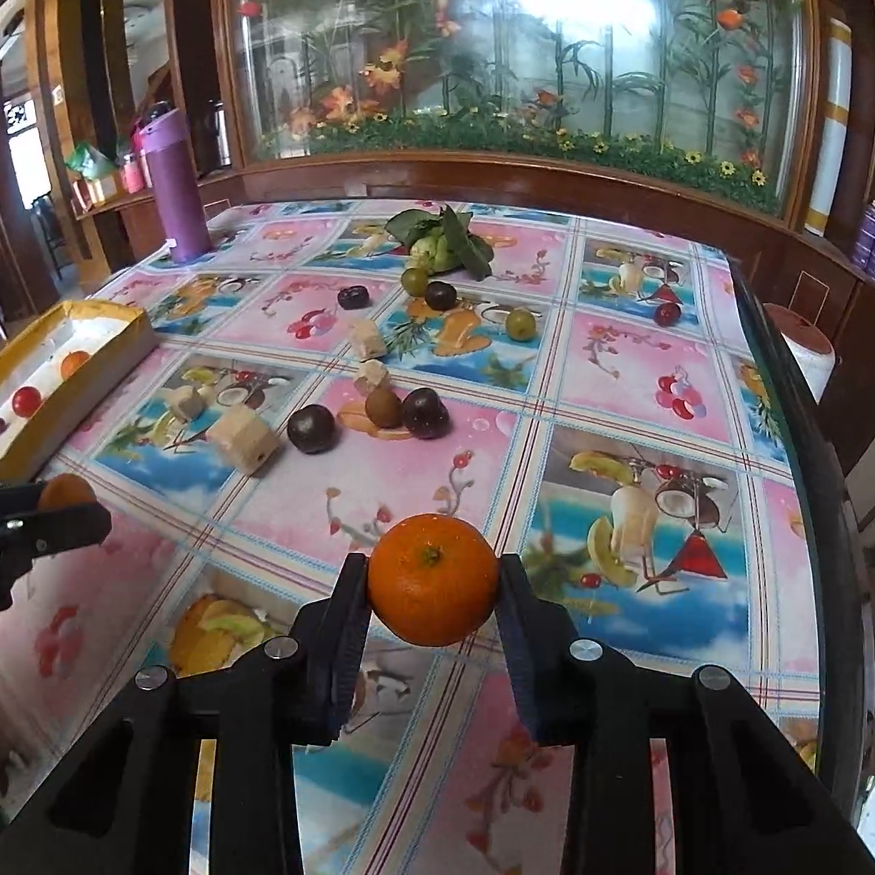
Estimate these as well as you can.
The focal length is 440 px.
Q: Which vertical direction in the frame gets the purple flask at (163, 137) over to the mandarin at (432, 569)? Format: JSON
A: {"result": "down"}
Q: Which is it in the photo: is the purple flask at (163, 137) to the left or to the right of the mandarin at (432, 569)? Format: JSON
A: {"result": "left"}
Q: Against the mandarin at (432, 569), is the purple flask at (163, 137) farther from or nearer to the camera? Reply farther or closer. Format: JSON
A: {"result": "farther"}
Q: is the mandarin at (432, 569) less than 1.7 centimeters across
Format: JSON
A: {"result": false}
